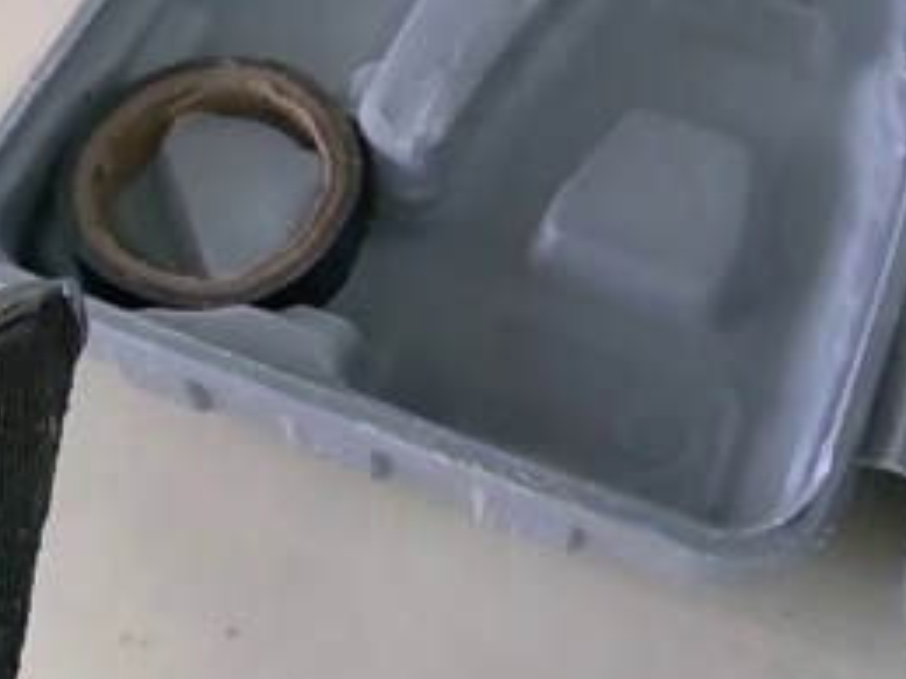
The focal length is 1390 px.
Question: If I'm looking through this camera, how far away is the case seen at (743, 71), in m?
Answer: About 0.210 m

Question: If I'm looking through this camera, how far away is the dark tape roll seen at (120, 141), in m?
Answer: About 0.195 m

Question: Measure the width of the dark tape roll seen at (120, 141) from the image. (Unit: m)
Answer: About 0.042 m

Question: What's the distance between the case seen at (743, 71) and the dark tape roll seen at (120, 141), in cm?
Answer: About 9.3 cm

